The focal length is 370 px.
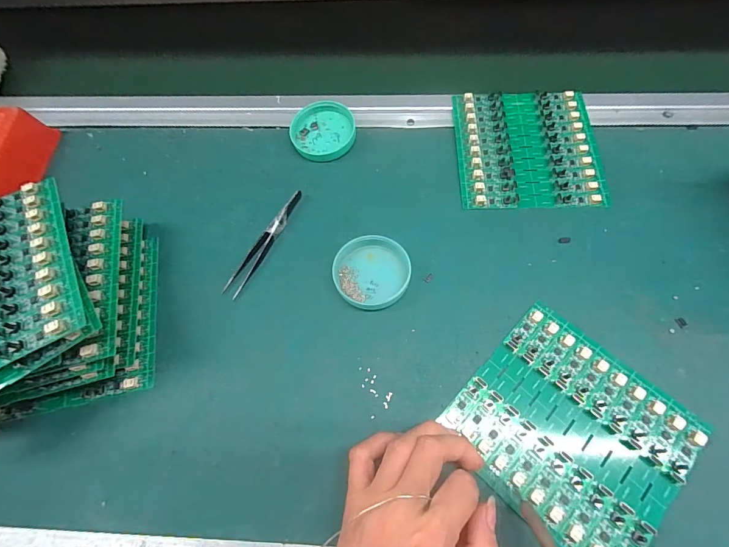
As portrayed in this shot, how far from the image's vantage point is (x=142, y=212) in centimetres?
36.2

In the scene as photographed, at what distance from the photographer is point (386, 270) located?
32.3 cm

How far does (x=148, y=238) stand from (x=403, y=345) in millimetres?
258

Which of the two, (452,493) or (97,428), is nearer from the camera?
(452,493)

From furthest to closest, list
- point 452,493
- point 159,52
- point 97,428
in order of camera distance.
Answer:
point 159,52 → point 97,428 → point 452,493

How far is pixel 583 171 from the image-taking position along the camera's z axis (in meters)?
0.347

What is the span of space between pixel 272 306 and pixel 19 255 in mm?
179

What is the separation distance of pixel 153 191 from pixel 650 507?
0.482m

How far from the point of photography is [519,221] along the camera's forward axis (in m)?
0.336

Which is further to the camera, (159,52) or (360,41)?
(360,41)

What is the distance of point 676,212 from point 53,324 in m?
0.494

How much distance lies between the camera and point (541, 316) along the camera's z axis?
29.3 centimetres

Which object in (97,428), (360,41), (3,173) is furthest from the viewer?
(360,41)

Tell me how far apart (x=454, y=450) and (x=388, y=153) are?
0.279 meters

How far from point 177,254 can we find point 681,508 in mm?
429

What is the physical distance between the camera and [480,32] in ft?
2.311

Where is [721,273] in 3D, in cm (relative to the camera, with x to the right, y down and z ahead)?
(29.9, 0.0, 30.3)

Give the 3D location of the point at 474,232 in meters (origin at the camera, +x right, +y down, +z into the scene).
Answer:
(0.100, -0.037, 0.334)

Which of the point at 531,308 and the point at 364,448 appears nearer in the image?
the point at 364,448

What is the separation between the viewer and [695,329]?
283mm

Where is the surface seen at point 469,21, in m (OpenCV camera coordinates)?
(0.201, -0.479, 0.695)

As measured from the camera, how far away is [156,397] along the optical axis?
29.0cm

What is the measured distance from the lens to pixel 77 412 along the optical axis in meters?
0.289
